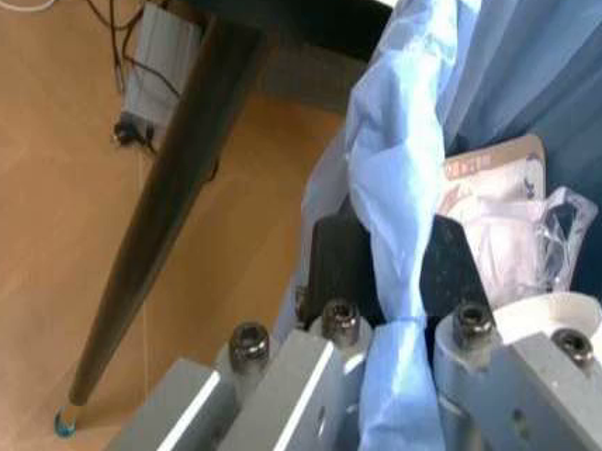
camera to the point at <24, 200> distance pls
33.3in
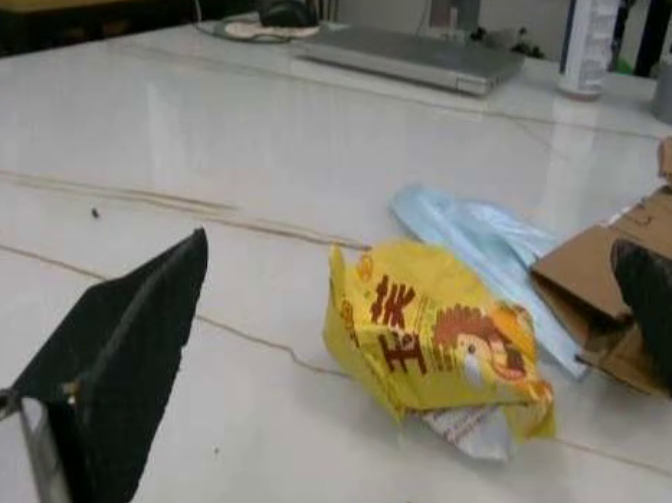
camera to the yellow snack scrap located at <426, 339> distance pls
7.1in
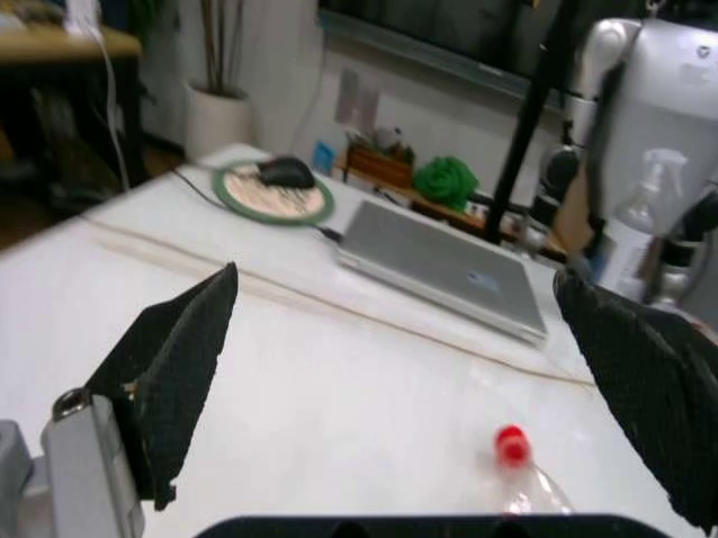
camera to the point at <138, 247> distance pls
17.6in
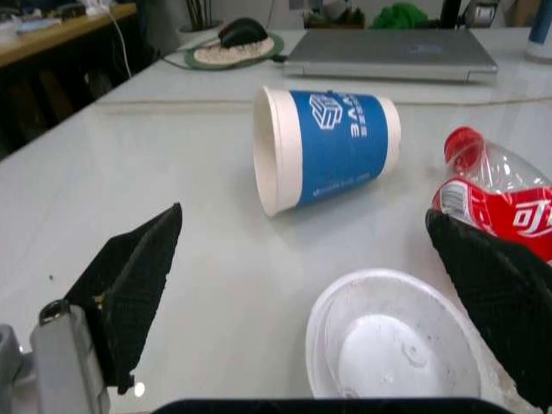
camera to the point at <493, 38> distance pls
20.3in
